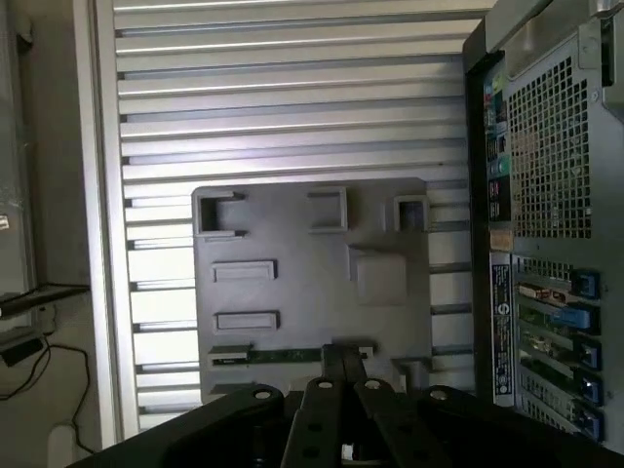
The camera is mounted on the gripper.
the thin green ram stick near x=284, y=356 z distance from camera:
35 cm.
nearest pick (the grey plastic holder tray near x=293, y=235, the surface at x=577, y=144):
The surface at x=577, y=144.
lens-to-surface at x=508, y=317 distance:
35 cm.
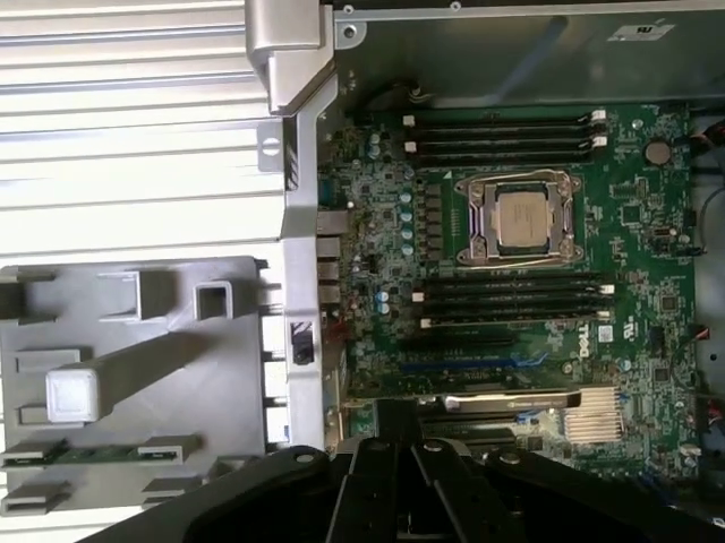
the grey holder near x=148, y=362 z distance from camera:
30 cm.
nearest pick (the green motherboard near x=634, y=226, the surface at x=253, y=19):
The surface at x=253, y=19.
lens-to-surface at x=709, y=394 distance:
36 cm.
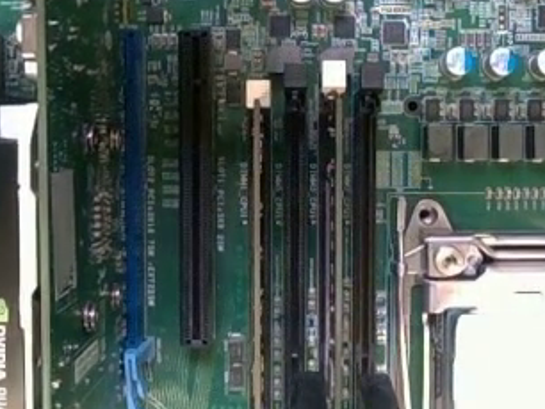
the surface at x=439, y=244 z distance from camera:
20 cm.
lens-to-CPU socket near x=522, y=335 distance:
20 cm.
